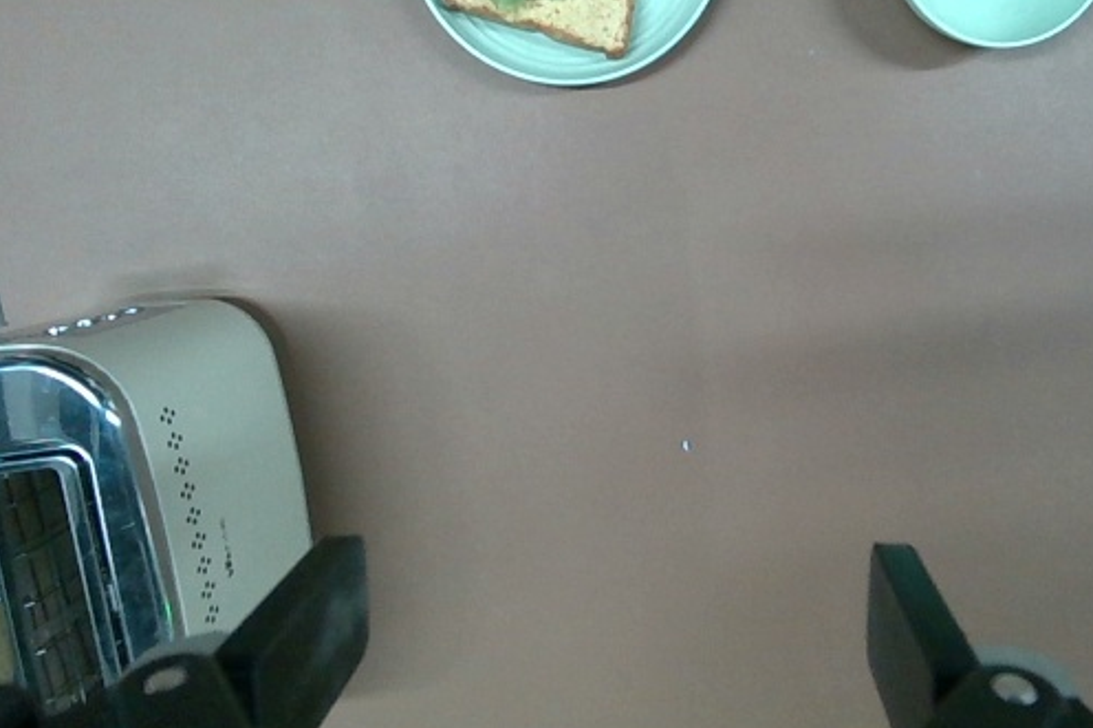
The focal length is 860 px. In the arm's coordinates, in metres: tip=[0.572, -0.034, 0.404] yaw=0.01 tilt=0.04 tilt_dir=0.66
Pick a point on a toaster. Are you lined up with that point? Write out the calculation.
Toaster: at (133, 506)
Going straight down, the gripper lands at: (640, 322)
Error right in the image ≈ -0.236 m
Error up in the image ≈ -0.059 m
Image right, in the arm's axes = (cos(yaw), sin(yaw)) = (cos(0.01), sin(0.01)) = (1.000, 0.010)
Image up, in the arm's axes = (-sin(yaw), cos(yaw)) = (-0.010, 1.000)
Move = error right × image right + error up × image up = -0.236 × (1.000, 0.010) + (-0.059) × (-0.010, 1.000) = (-0.235, -0.061) m
Goal = tip + move = (0.572, -0.034) + (-0.235, -0.061) = (0.337, -0.095) m
Length of the move = √((-0.235)² + (-0.061)²) = 0.243 m
Lined up (within 0.02 m)? 0.243 ≥ 0.02, so no
